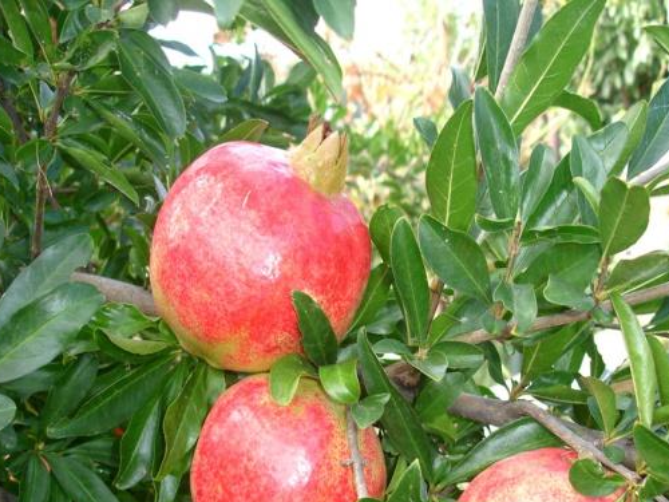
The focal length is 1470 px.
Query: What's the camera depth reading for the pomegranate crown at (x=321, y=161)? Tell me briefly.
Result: The pomegranate crown at (x=321, y=161) sits about 57.4 cm away.
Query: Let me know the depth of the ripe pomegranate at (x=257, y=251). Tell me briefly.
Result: Estimated at 55.6 cm.
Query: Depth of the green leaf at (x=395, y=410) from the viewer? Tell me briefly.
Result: Depth: 57.4 cm.
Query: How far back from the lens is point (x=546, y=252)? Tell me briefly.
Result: Depth: 56.2 cm.
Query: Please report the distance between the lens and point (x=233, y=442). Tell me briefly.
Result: The depth is 56.8 cm.
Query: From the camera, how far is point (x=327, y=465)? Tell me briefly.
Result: The depth is 56.5 cm.
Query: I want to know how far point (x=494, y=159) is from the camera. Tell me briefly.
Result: About 56.1 cm.
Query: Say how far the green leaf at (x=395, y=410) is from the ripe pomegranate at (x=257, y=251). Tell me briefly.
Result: It's about 8.3 cm.
